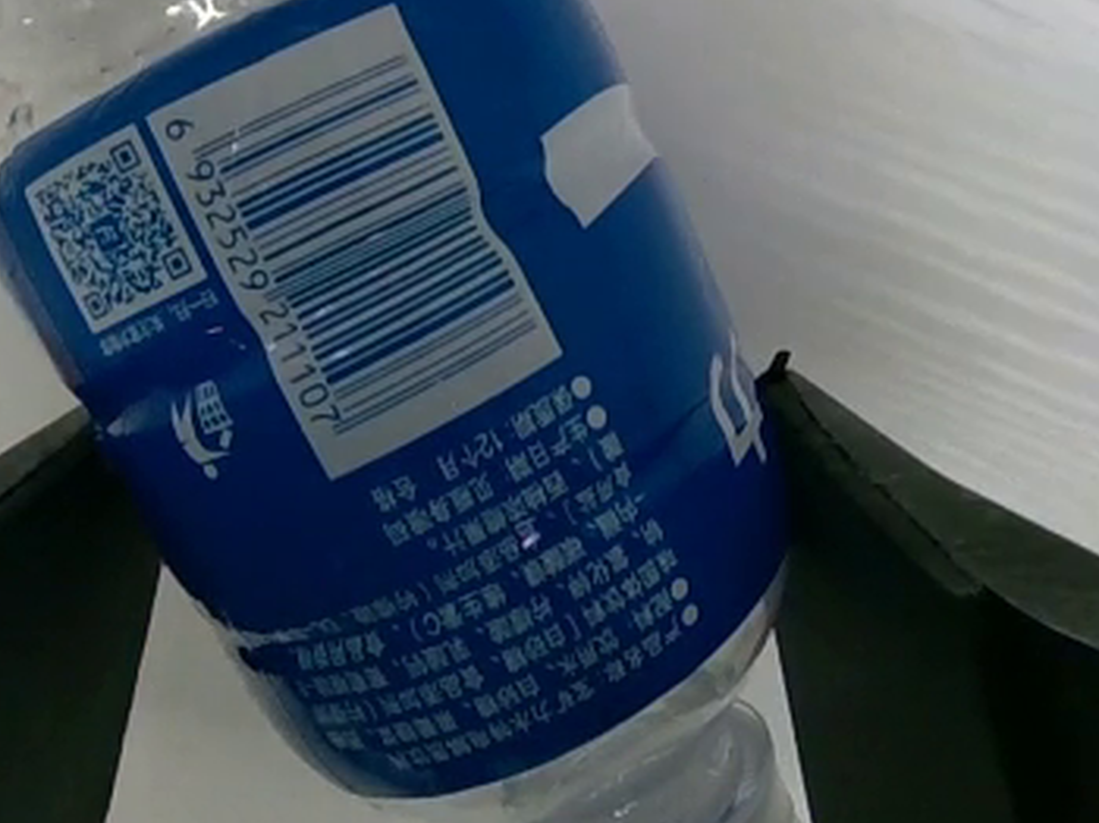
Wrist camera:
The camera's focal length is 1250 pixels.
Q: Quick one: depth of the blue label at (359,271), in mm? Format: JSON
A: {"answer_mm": 105}
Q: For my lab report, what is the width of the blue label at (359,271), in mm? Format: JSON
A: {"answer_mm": 58}
